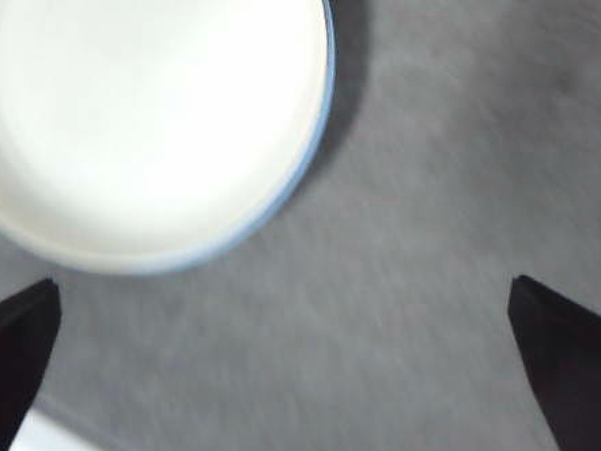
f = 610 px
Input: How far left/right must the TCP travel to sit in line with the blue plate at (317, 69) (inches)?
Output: Right: 0.6 inches
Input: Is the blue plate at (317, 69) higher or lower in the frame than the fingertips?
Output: Higher
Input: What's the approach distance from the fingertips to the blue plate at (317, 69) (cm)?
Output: ~16.0 centimeters
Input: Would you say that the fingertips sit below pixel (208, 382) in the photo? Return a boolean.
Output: False
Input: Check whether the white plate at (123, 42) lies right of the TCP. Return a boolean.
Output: False
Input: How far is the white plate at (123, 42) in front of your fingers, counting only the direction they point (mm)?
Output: ~210 millimeters
